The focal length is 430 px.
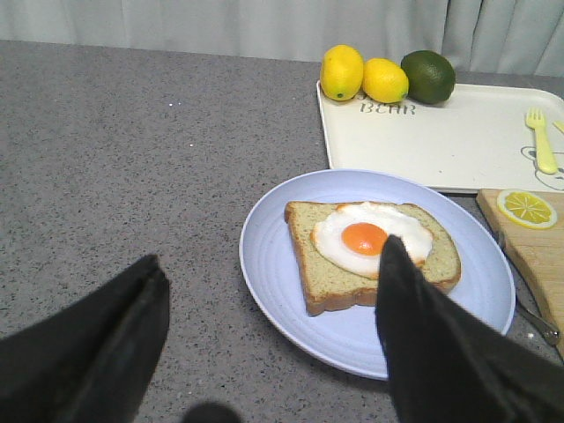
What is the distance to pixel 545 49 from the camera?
2.442ft

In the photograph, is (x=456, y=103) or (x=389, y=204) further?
(x=456, y=103)

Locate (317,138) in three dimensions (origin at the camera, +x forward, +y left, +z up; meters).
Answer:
(0.550, -0.045, 0.068)

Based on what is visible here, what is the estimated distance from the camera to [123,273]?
93 millimetres

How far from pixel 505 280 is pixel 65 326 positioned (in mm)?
354

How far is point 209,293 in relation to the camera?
1.160 feet

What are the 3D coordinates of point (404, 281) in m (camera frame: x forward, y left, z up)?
(0.101, -0.029, -0.021)

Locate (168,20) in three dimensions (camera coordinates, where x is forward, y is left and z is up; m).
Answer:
(0.692, 0.181, 0.272)

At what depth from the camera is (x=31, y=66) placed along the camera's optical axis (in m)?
0.64

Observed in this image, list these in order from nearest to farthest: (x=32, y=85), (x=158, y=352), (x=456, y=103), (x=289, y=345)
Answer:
(x=158, y=352) < (x=289, y=345) < (x=32, y=85) < (x=456, y=103)

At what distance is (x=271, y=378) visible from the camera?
303 millimetres

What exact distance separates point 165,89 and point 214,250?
0.32 m

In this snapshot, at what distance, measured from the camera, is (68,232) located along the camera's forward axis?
39.4 cm

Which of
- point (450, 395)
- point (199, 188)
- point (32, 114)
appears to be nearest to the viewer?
point (450, 395)

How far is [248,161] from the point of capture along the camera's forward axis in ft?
1.65

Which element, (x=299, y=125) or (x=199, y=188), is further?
(x=299, y=125)

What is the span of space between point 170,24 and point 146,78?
0.12 meters

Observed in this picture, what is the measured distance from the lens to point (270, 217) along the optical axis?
403 millimetres

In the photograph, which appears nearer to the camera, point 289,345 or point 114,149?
point 289,345

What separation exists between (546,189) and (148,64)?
22.69 inches

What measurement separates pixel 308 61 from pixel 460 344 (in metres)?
0.71

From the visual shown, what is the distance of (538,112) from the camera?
63.0 centimetres

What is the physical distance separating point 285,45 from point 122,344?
700 mm
